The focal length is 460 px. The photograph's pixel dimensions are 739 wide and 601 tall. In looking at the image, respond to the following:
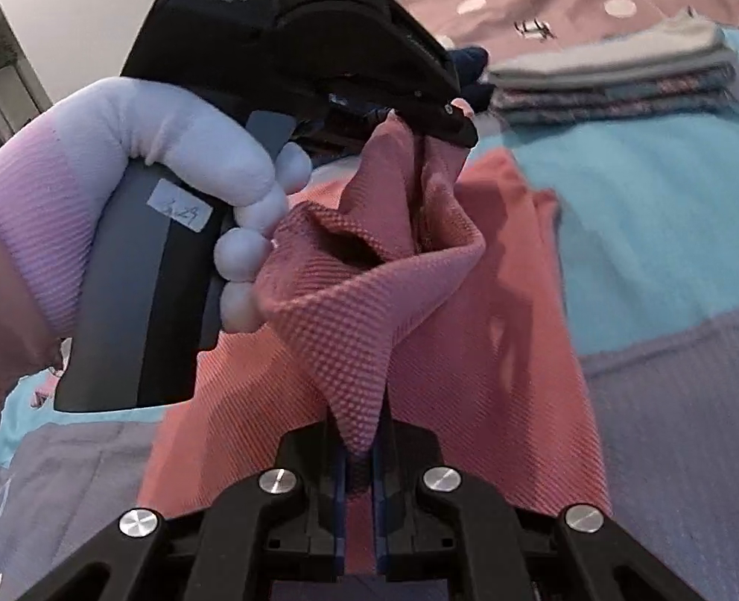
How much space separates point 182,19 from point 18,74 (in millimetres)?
4272

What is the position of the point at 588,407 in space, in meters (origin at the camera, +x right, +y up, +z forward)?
(0.076, -0.038, 0.144)

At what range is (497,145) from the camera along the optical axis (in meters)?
0.350

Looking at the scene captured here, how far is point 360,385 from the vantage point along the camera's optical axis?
0.320 feet

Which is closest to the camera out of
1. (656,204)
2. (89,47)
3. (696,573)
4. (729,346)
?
(696,573)

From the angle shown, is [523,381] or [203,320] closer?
[203,320]

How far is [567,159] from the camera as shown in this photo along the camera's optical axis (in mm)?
291

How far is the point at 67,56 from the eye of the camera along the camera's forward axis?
4.581 ft

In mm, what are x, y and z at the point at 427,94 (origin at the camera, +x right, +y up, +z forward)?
(24, 85, 176)

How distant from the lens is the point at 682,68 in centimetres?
26.7

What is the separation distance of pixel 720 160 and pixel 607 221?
11.0 centimetres

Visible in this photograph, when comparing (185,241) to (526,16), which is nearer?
(185,241)

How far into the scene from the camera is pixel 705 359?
0.142 metres

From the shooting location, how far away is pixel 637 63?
284 mm

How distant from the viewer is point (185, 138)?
0.389 ft

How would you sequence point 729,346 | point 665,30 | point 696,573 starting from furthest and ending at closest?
point 665,30, point 729,346, point 696,573

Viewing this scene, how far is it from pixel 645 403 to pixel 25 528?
14.78 inches

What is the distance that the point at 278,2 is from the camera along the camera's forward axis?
0.117m

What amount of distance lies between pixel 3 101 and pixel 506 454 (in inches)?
169.31

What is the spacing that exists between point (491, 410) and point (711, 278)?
123mm

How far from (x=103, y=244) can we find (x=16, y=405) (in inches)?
31.49

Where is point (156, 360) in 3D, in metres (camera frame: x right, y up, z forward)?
(-0.060, -0.017, 0.118)
